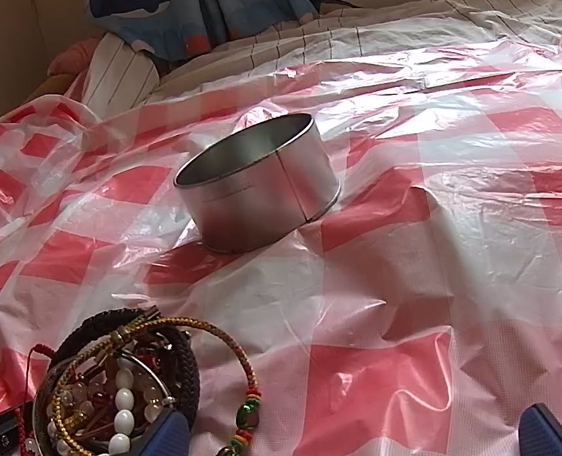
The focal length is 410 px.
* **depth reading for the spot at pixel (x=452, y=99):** 32cm
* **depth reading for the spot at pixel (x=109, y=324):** 16cm
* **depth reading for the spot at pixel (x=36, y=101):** 61cm
